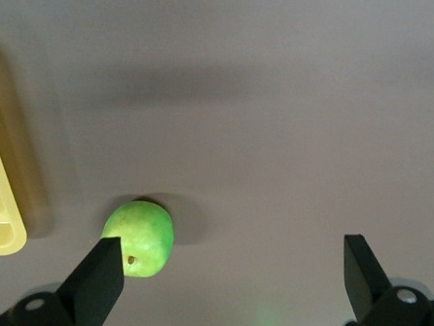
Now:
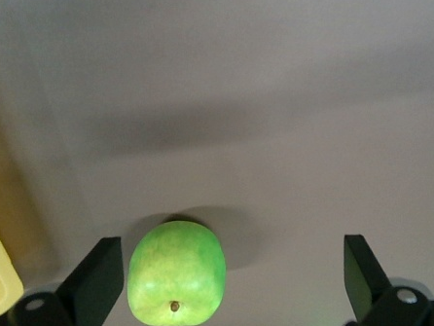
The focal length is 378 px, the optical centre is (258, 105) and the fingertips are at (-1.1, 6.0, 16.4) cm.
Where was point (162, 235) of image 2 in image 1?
[128, 209]
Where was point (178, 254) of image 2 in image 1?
[137, 223]
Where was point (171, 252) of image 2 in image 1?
[132, 221]
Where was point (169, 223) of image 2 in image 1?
[136, 201]
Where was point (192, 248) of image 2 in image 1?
[148, 220]
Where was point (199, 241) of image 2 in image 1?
[155, 216]
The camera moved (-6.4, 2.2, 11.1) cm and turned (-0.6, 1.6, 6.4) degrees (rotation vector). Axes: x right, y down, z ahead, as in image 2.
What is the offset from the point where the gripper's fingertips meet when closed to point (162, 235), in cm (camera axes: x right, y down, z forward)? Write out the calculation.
Same point in image 1: (128, 209)
Lens distortion: small
Corrected for the turn = (128, 209) rotated by (0.6, -1.6, -6.4) degrees = (129, 220)
Shift in x = 129 − 162 = -33 px
Pixels from centre = 129 − 258 = -129 px
Depth = (focal length × move right − pixels from centre × move ahead) / shift = (378 × (-6.4) − (-129) × 11.1) / (-33) = (-2419.2 − (-1431.9)) / (-33) = -987.3 / (-33) = 29.9 cm
Right of the camera = (x − centre x) × depth / focal length = (162 − 258) × 29.9 / 378 = -7.6 cm
Down from the camera = (y − centre y) × depth / focal length = (235 − 105) × 29.9 / 378 = 10.3 cm
From the fingertips = (right, down, depth) − fingertips = (-7.6, 10.3, 29.9) − (-1.1, 6.0, 16.4) = (-6.5, 4.3, 13.5) cm
Between the fingers? no
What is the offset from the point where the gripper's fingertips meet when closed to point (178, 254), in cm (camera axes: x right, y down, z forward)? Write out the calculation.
Same point in image 1: (137, 223)
Lens distortion: small
Corrected for the turn = (137, 223) rotated by (0.6, -1.6, -6.4) degrees = (140, 233)
Shift in x = 140 − 178 = -38 px
Pixels from centre = 140 − 258 = -118 px
Depth = (focal length × move right − pixels from centre × move ahead) / shift = (378 × (-6.4) − (-118) × 11.1) / (-38) = (-2419.2 − (-1309.8)) / (-38) = -1109.4 / (-38) = 29.2 cm
Right of the camera = (x − centre x) × depth / focal length = (178 − 258) × 29.2 / 378 = -6.2 cm
Down from the camera = (y − centre y) × depth / focal length = (254 − 105) × 29.2 / 378 = 11.5 cm
From the fingertips = (right, down, depth) − fingertips = (-6.2, 11.5, 29.2) − (-1.1, 6.0, 16.4) = (-5.1, 5.5, 12.8) cm
Between the fingers? no
